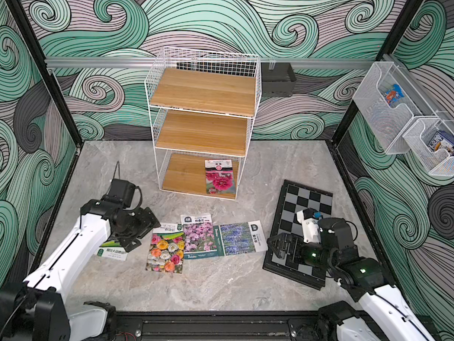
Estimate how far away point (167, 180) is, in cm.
111.0
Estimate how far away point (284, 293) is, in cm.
82.3
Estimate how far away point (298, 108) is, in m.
1.15
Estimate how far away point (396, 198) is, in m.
0.91
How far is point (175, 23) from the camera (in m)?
0.90
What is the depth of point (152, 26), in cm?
89.7
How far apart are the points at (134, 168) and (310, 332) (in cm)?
82.2
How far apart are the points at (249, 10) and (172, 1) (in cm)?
24.7
